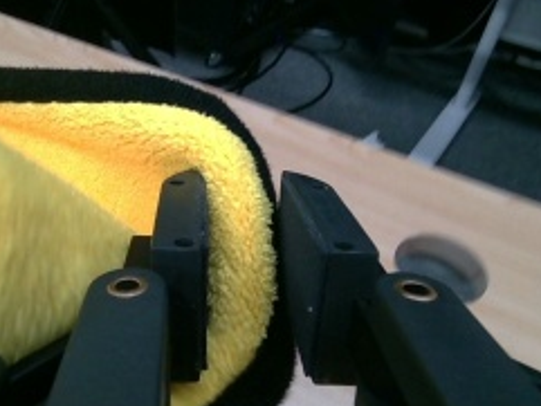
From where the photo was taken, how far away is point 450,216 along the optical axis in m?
0.321

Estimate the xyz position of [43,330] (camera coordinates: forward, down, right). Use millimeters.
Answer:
(71, 20, -35)

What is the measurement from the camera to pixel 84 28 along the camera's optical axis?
4.839ft

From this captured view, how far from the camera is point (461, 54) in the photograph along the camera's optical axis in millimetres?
1781

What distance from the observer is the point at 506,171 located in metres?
1.374

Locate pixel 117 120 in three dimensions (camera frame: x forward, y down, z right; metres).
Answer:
(0.102, -0.018, -0.033)

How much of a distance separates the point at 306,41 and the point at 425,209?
5.329 feet

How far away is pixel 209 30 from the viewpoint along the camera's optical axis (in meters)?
1.638

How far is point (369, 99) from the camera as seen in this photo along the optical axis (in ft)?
5.192

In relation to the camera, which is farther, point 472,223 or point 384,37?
point 384,37

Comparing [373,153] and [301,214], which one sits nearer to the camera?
[301,214]

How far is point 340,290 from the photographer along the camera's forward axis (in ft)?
0.251

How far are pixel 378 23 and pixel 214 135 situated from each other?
4.829 feet

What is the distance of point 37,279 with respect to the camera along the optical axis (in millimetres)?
71

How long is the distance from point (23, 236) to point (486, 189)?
0.325m

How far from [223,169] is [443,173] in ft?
0.917

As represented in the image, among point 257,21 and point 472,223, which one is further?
point 257,21

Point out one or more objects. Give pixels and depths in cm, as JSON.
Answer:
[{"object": "small round grey disc", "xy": [438, 263], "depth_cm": 29.3}]
